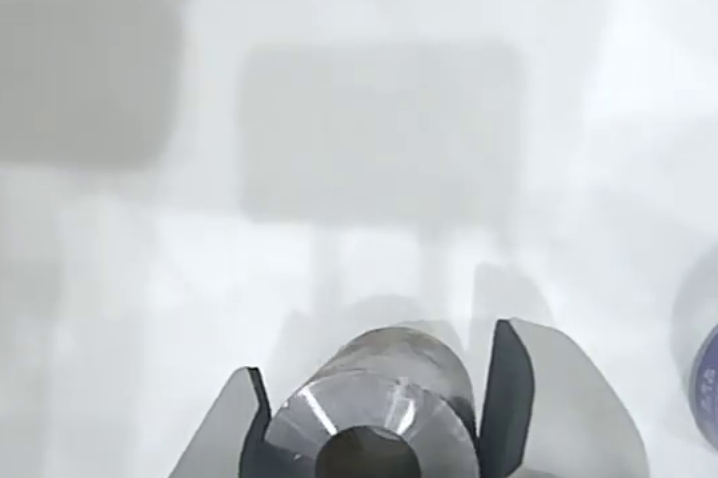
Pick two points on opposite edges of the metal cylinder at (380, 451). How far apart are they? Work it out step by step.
Physical size: about 3.1 cm
Edge pixels: (265, 463), (473, 443)
Apparent size = sqrt((473 - 265)^2 + (463 - 443)^2) = 209 px
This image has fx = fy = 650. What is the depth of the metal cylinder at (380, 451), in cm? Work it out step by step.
Distance = focal length * physical size / apparent size = 650 * 3.1 / 209 = 9.6 cm
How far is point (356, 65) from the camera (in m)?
0.155
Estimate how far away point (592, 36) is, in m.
0.148
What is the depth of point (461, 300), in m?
0.161
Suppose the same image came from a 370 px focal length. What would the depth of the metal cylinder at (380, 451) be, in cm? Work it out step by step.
Distance = focal length * physical size / apparent size = 370 * 3.1 / 209 = 5.5 cm
